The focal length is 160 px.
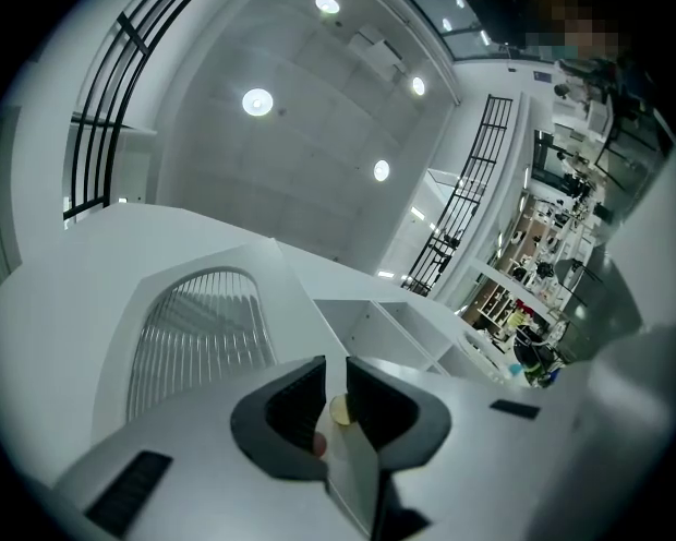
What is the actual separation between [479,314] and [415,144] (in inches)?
281.94

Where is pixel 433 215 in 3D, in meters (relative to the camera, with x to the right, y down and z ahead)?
(3.984, -2.320, 6.175)

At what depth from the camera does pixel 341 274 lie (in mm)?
1531

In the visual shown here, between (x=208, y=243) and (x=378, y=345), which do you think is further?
(x=208, y=243)

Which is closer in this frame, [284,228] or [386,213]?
[284,228]

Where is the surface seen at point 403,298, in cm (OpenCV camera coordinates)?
(70.7, 29.7, 168.1)

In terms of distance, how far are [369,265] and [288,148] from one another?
173.06 inches

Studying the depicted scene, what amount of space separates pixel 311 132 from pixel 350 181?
1.850 metres

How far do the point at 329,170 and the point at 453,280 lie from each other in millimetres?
4553

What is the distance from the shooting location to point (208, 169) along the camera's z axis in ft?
9.704

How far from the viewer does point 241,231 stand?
4.711ft

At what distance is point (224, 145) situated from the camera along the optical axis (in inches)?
111.94

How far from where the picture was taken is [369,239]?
572.0 centimetres

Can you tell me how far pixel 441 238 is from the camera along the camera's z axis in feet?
15.233

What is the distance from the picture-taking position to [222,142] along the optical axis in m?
2.785

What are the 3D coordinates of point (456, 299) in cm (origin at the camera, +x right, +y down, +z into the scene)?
(374.9, 89.7, 453.0)

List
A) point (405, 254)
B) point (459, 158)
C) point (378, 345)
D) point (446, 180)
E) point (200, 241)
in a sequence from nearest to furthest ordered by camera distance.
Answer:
1. point (378, 345)
2. point (200, 241)
3. point (459, 158)
4. point (446, 180)
5. point (405, 254)

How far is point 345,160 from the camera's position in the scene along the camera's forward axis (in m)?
4.379

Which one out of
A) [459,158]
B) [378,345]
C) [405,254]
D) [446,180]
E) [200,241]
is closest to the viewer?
[378,345]

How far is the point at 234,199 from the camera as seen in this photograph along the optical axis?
12.002 feet

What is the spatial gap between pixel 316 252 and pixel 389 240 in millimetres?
2519

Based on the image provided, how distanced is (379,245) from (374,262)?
60.0 cm
